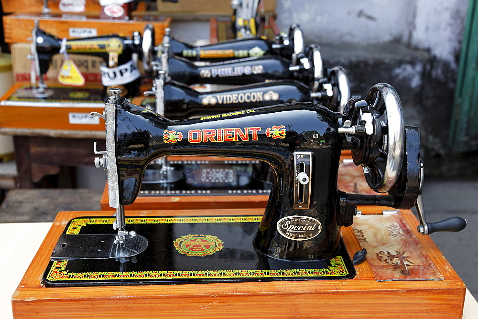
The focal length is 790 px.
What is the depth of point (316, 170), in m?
1.38
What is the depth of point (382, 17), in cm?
343.8
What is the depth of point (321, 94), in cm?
169.7
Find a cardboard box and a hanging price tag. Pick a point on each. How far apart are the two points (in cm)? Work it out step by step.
Cardboard box: at (54, 66), depth ~ 254.9 cm
Hanging price tag: at (69, 70), depth ~ 226.7 cm
Offset across the image ~ 11.7 cm
Depth offset = 254.9 - 226.7 = 28.2 cm
Total distance = sqrt(offset across the image**2 + depth offset**2) = sqrt(11.7**2 + 28.2**2) = 30.5 cm
